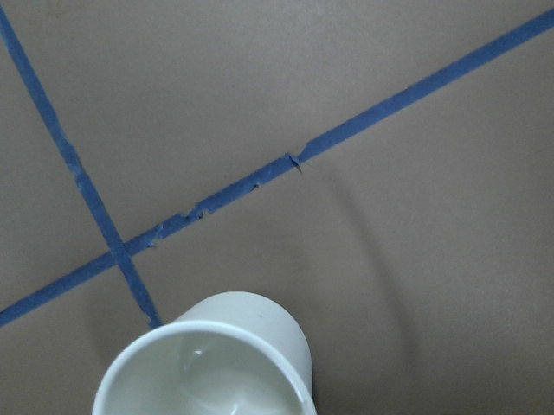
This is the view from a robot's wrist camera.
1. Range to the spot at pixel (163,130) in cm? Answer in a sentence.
The depth of the spot at pixel (163,130) is 25.5 centimetres.
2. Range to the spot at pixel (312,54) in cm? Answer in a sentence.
The depth of the spot at pixel (312,54) is 24.7 centimetres.
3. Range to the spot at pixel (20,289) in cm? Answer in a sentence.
The depth of the spot at pixel (20,289) is 26.2 centimetres.
